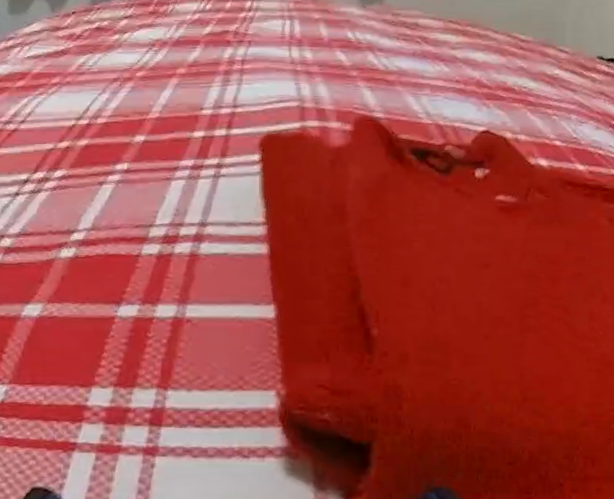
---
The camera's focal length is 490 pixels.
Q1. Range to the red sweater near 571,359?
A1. ~13.3cm

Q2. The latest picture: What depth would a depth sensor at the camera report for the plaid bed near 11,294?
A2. ~17.2cm

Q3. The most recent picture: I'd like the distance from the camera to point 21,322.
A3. ~16.0cm

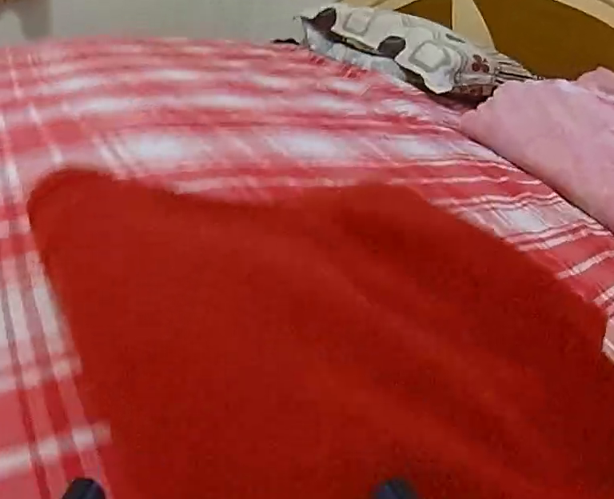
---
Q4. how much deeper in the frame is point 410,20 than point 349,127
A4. ~46.6cm

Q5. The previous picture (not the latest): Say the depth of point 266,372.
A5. ~15.1cm

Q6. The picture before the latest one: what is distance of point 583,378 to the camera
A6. ~12.7cm

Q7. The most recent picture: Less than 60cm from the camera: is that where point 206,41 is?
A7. no

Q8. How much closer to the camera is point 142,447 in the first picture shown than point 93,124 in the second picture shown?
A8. 31.5cm

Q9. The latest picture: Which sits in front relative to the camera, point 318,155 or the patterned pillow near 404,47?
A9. point 318,155

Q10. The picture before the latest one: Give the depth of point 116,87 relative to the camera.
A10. ~39.0cm

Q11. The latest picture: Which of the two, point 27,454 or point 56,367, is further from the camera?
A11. point 56,367

